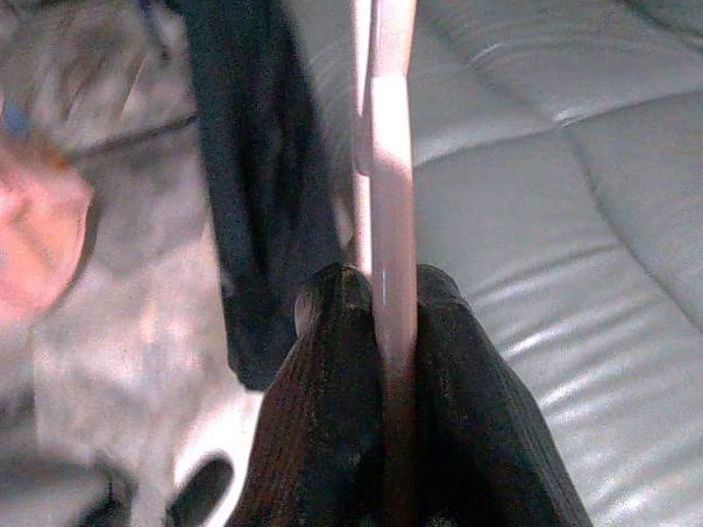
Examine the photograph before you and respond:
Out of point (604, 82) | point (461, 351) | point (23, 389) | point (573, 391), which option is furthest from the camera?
point (23, 389)

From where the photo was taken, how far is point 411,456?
0.065 meters

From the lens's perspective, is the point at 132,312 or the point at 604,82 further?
the point at 132,312

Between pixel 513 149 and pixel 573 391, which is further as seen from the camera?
pixel 513 149

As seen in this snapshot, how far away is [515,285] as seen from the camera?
0.419 meters

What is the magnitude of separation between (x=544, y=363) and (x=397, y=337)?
36.0 centimetres

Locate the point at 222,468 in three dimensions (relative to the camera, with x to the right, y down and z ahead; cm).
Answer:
(-20.1, 32.0, 72.6)

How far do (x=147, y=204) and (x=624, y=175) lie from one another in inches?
36.62

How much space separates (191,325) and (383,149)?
87.4cm

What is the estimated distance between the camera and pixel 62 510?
0.355 meters

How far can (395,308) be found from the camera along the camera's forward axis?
0.067 meters

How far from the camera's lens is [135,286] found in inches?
36.60

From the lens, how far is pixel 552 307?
15.97 inches

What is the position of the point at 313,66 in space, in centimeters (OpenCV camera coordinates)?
(-5.1, -26.6, 62.4)

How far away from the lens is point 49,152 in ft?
2.620

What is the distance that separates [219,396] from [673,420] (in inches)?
25.91

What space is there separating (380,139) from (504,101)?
1.823 ft

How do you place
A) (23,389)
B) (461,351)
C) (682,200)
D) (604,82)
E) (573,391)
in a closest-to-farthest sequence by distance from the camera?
(461,351) → (573,391) → (682,200) → (604,82) → (23,389)

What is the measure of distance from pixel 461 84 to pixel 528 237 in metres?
0.241

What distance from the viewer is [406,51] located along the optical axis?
0.071 meters

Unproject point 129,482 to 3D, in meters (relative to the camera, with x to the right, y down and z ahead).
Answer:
(-0.213, 0.210, 0.445)

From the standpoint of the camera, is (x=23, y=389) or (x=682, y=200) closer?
(x=682, y=200)

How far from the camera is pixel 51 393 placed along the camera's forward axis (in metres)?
0.826
